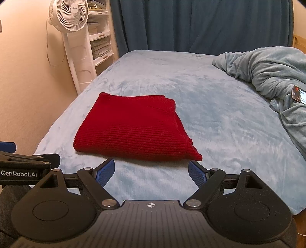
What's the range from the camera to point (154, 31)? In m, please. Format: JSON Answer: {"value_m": 1.194}
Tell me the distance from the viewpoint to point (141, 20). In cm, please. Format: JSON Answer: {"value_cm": 111.9}
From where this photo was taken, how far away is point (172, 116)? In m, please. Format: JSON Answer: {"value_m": 0.399}
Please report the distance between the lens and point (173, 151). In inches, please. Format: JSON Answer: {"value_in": 12.7}
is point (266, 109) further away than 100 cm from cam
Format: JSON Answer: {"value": false}
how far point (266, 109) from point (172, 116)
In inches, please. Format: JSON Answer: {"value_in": 21.2}
